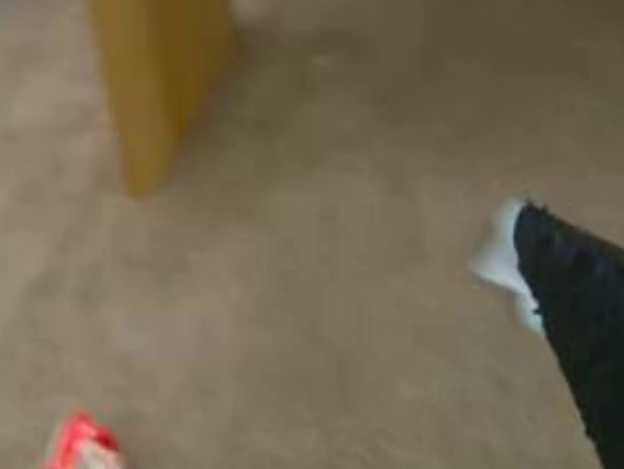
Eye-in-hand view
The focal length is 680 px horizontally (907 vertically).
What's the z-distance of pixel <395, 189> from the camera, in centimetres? 79.4 cm
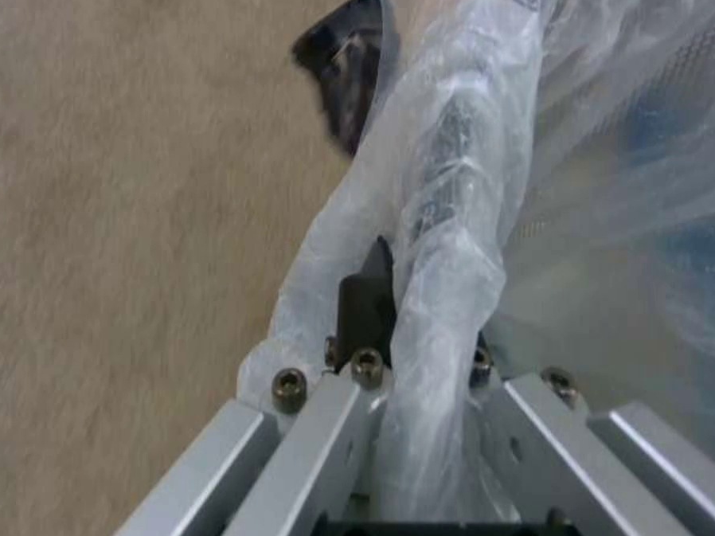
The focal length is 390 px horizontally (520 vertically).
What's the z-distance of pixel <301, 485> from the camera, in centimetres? 6.7 cm
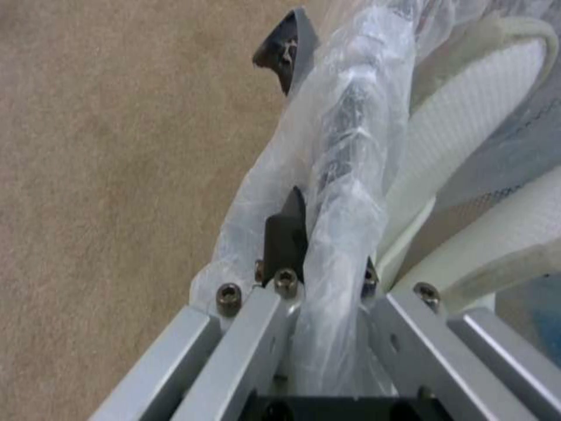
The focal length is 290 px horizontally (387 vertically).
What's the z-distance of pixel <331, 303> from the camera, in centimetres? 9.5 cm
